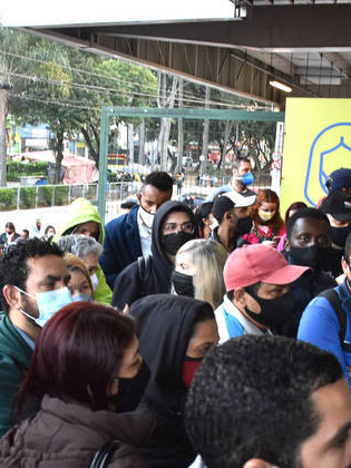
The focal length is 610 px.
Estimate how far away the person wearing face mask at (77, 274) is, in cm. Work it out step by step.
Edges: (76, 255), (83, 301)
Real size ≈ 24.5 cm
Size in pixels = sqrt((83 - 76)^2 + (301 - 255)^2) = 47 px
Distance = focal length * real size / size in pixels = 610 * 24.5 / 47 = 318.0 cm
